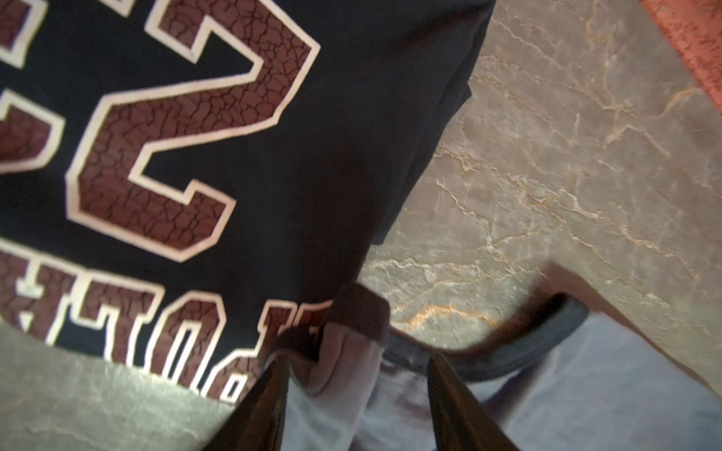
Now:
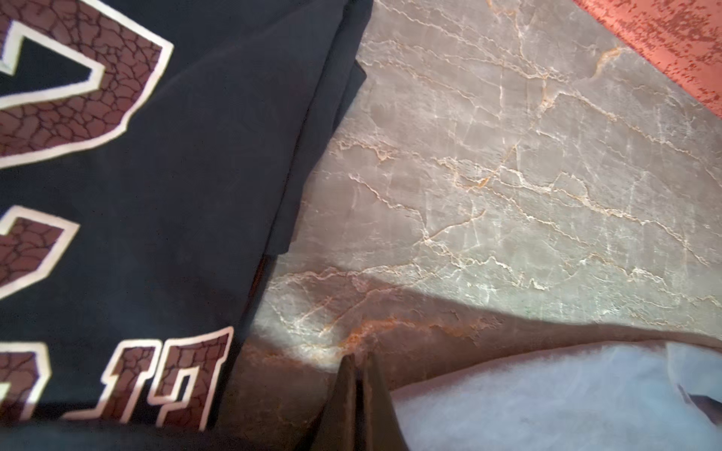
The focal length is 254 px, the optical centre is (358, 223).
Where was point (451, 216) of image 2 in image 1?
[512, 228]
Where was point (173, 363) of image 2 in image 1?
[305, 323]
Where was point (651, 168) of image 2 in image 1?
[687, 208]
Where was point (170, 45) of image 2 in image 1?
[318, 46]
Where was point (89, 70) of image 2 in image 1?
[252, 63]
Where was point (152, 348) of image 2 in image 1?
[289, 309]
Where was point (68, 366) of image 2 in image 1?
[236, 316]
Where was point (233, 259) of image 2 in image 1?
[355, 248]
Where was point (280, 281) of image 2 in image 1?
[369, 264]
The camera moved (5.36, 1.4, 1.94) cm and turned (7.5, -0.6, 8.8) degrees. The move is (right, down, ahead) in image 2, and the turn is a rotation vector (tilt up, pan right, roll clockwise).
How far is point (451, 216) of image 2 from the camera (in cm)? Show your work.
In image 1: (512, 228)
Lens distortion: small
Corrected for the turn = (512, 228) rotated by (-7.5, 0.6, -8.8) degrees = (518, 237)
Disparity in x = 518 - 451 = 67 px
Pixels from centre = 518 - 358 = 160 px
Depth = (focal length * move right - pixels from centre * move ahead) / disparity = (254 * 5.36 - 160 * 1.94) / 67 = (1361.44 - 310.4) / 67 = 1051.04 / 67 = 15.7 cm
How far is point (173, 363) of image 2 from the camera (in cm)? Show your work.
In image 1: (305, 323)
Lens distortion: small, but non-square pixels can throw off triangulation
Estimated depth ≈ 9.3 cm
